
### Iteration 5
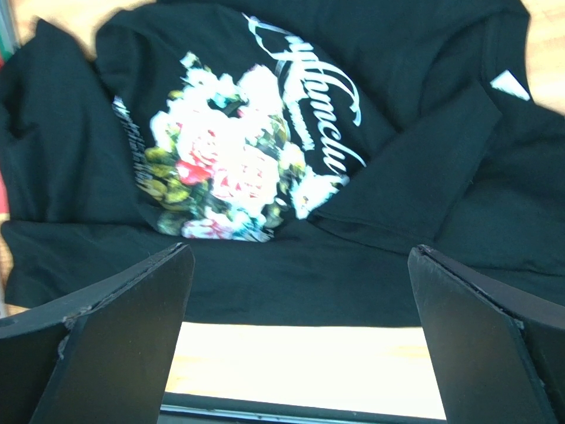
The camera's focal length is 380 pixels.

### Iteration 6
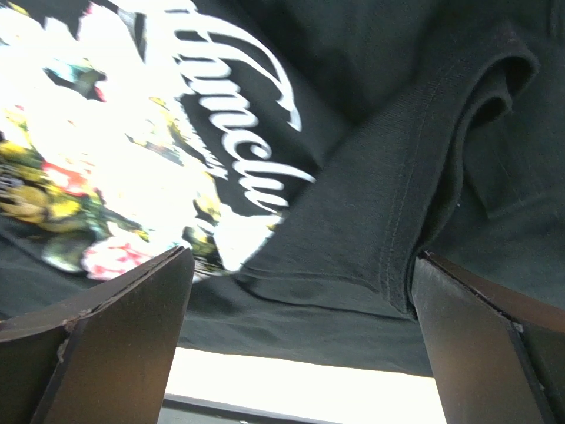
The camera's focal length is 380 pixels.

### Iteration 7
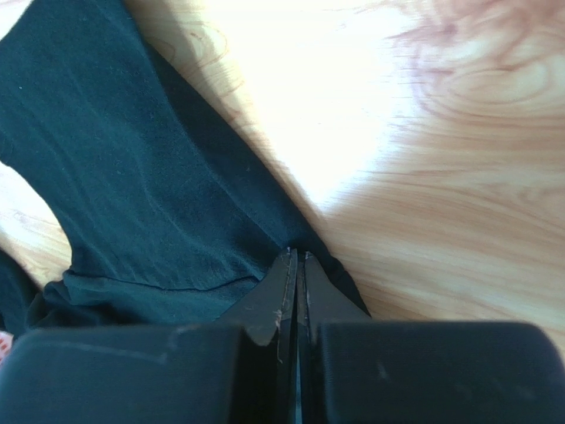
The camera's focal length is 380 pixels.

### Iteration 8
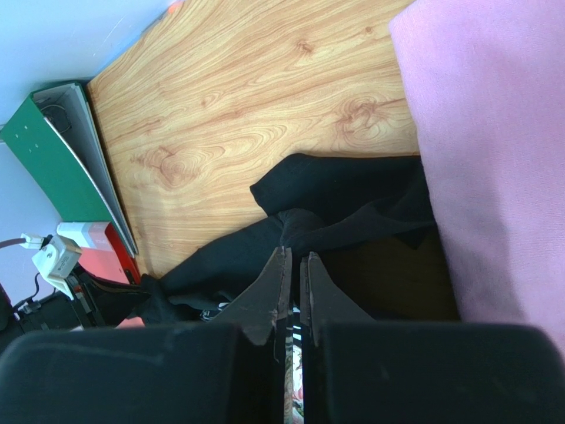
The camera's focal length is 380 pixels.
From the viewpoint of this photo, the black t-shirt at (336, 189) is 292 millimeters away.
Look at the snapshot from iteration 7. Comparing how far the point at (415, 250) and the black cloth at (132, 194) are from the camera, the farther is the black cloth at (132, 194).
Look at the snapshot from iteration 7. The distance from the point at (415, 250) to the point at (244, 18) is 93 millimeters.
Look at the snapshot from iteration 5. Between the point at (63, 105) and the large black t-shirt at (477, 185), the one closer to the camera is the large black t-shirt at (477, 185).
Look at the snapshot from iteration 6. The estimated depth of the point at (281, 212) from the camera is 205 millimeters.
